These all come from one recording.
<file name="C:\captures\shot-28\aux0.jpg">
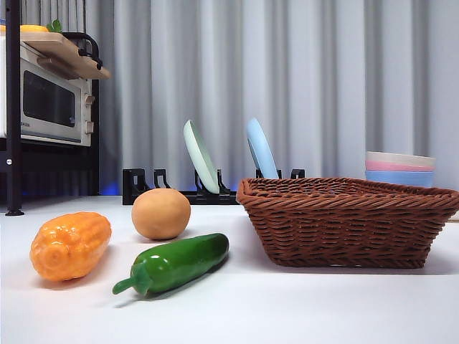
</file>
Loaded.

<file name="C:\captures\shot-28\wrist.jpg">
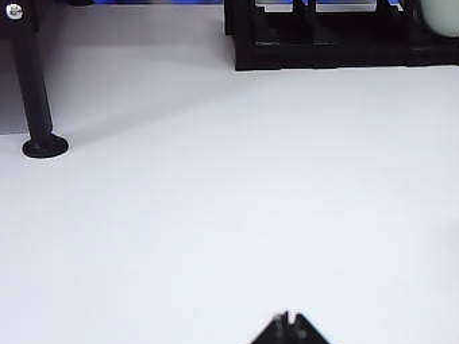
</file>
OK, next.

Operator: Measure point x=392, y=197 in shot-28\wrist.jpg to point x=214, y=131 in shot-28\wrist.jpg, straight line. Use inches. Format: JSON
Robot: {"answer_in": 5.7}
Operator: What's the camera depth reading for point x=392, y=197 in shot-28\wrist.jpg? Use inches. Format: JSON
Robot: {"answer_in": 14.5}
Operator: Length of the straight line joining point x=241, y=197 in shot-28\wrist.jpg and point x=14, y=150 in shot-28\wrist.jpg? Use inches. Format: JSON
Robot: {"answer_in": 6.3}
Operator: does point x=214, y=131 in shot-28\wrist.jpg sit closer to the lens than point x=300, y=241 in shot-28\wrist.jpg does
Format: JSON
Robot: {"answer": false}
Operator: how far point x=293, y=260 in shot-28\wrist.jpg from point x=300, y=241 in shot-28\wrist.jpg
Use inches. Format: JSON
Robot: {"answer_in": 0.7}
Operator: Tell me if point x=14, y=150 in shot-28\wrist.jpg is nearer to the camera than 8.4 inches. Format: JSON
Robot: {"answer": false}
